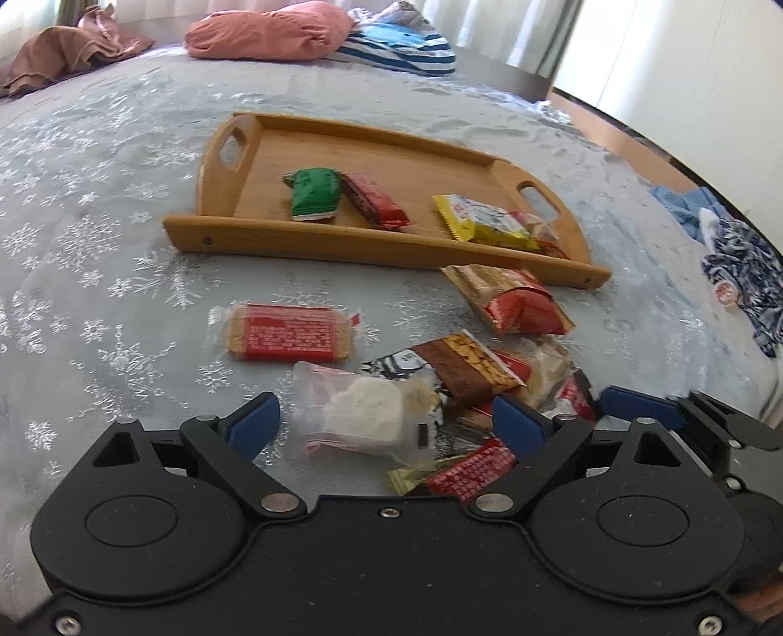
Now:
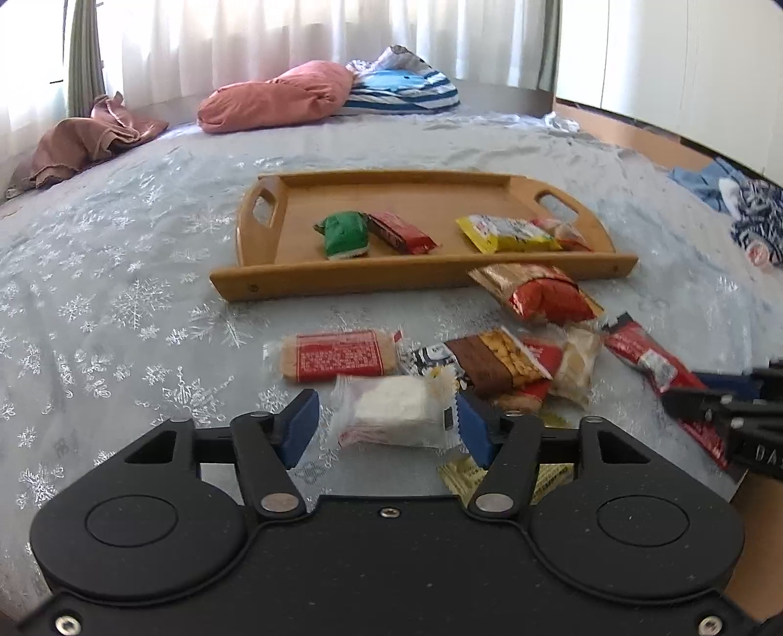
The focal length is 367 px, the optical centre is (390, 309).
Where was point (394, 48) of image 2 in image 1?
[402, 3]
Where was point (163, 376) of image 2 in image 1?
[101, 335]
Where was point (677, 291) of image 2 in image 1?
[642, 315]
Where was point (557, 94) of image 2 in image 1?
[555, 83]
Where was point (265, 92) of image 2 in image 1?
[260, 24]
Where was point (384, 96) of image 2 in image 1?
[380, 48]
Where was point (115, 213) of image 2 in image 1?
[79, 132]
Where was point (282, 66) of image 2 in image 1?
[282, 2]
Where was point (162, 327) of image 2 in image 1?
[105, 273]
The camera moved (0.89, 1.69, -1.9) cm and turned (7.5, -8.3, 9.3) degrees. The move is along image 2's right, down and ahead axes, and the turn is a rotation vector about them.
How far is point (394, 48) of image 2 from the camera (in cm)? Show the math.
Match in image 1: (402, 3)
Lens distortion: too large to triangulate
Depth ~ 113.3 cm
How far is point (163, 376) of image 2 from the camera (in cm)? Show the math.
Match in image 1: (101, 335)
Lens distortion: too large to triangulate
Depth ~ 18.2 cm
